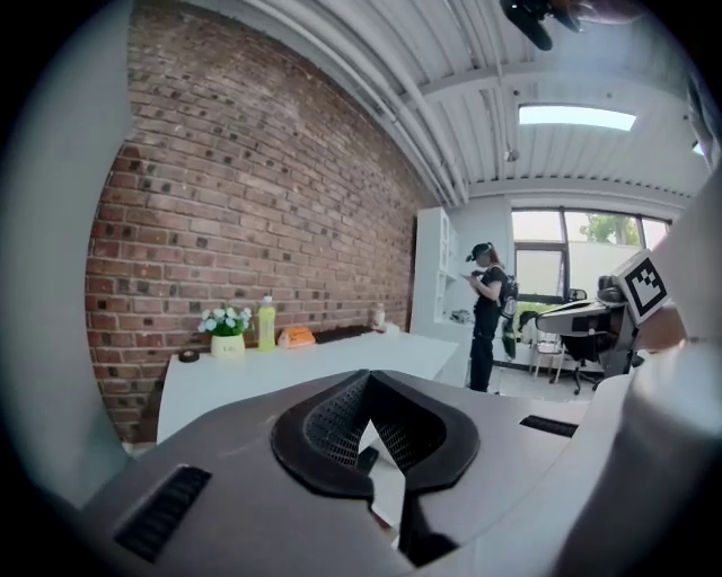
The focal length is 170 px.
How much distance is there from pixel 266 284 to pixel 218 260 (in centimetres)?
22.2

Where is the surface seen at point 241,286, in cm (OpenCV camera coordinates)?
(-49.4, 0.1, 60.4)

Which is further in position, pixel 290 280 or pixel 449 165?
pixel 449 165

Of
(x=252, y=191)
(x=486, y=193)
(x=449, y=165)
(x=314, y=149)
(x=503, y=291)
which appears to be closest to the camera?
(x=252, y=191)

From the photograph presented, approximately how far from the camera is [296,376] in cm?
47.2

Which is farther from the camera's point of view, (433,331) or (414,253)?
(414,253)

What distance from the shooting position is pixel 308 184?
791 millimetres

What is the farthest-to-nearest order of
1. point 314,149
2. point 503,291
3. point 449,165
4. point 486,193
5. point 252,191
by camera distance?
point 486,193 > point 449,165 > point 503,291 > point 314,149 > point 252,191

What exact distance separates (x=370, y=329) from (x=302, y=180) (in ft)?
3.163

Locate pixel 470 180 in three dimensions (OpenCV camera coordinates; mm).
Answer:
(1709, -1706, 2228)

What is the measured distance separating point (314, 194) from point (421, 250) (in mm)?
1176

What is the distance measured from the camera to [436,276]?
155.1 cm

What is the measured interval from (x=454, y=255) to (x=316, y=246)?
1.858m

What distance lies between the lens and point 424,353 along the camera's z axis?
76.9cm

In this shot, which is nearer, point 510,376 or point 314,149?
point 314,149

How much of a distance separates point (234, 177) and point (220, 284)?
0.435 m

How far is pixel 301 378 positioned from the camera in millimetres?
472

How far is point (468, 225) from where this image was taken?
2.385 meters

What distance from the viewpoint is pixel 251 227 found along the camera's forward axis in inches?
24.01

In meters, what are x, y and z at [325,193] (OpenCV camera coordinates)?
(-0.220, -0.527, 0.879)

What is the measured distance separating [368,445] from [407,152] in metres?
2.228

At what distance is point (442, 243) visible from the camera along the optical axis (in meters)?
1.618

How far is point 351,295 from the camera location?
110.1 centimetres
